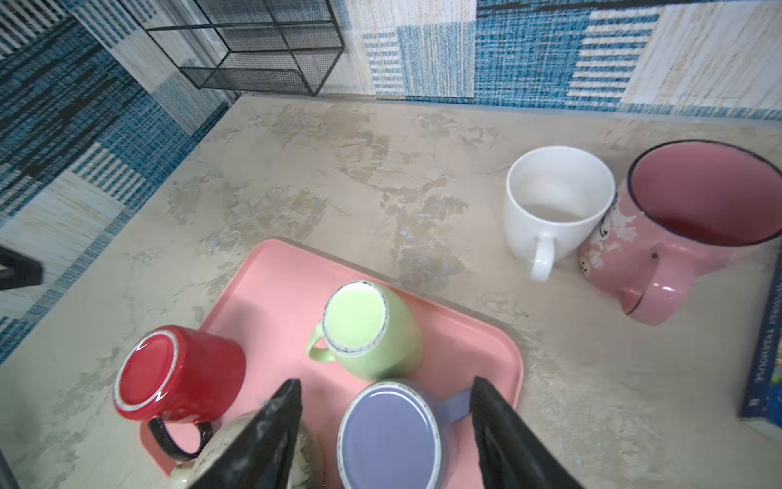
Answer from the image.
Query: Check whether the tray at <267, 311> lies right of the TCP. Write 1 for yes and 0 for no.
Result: 0
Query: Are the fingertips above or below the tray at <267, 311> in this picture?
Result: In the picture, the fingertips are below the tray at <267, 311>.
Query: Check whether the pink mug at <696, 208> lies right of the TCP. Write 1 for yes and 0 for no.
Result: 1
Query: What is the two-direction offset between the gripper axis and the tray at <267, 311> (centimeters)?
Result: You'd move 15.5 centimeters left and 15.6 centimeters down.
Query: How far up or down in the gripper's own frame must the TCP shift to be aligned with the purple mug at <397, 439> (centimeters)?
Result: Move 11.2 centimeters down.
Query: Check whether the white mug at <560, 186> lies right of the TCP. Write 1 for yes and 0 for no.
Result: 1
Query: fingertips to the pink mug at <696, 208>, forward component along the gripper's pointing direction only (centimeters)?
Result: 14.8 centimeters along the approach axis.
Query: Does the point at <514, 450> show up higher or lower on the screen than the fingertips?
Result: The point at <514, 450> is lower in the photo.
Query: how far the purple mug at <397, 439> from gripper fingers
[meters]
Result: Close to 0.123 meters.
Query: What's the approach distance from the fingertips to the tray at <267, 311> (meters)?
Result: Roughly 0.227 meters ahead of the tips.
